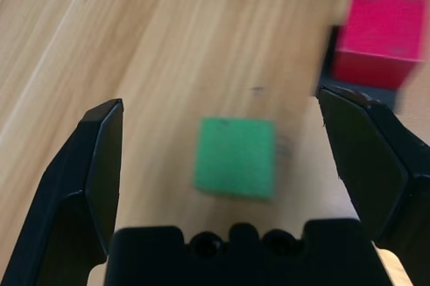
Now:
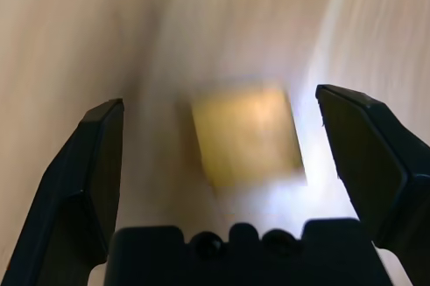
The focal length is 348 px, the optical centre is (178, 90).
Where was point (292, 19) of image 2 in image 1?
hidden
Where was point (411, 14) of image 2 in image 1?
out of view
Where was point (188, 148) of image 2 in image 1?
hidden
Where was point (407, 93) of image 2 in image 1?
out of view
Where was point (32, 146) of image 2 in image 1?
hidden
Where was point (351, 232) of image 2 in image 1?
on the gripper
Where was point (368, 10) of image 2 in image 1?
out of view
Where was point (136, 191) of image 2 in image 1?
out of view
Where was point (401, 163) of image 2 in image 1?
on the gripper
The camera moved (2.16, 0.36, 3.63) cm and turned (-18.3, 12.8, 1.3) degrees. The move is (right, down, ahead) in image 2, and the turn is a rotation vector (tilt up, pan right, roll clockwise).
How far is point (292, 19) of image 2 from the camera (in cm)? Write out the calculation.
In image 1: hidden, so can't triangulate
Depth by eye ≈ 18.9 cm
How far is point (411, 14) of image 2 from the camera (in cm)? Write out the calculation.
In image 1: out of view, so can't triangulate
Depth by eye ≈ 18.4 cm
